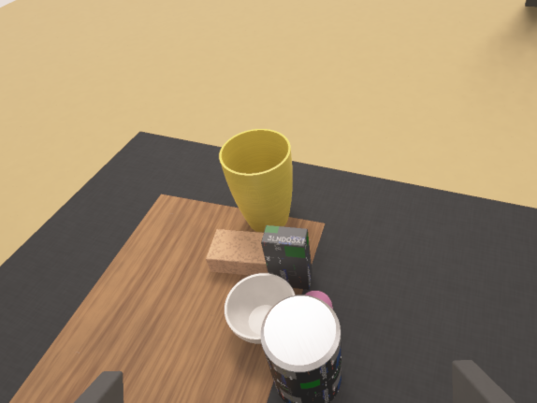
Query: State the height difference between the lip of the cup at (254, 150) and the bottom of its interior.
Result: 0.131 m
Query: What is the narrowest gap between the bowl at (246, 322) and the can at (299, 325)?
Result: 0.005 m
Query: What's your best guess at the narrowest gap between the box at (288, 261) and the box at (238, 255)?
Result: 0.004 m
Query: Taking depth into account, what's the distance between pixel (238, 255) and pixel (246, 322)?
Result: 0.085 m
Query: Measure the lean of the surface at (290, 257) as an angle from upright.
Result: 0°
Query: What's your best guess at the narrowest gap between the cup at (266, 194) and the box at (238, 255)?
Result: 0.015 m
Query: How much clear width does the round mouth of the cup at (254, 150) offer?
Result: 0.088 m
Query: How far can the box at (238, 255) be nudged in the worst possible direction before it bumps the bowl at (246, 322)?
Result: 0.020 m
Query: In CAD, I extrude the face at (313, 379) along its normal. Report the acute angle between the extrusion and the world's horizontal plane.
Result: 0°
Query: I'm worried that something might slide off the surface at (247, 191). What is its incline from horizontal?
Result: 87°
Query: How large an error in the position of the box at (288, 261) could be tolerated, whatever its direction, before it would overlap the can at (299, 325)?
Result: 0.069 m
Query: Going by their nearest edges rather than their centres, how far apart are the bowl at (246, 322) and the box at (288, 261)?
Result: 0.007 m
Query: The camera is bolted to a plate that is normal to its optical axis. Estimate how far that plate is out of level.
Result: 44°
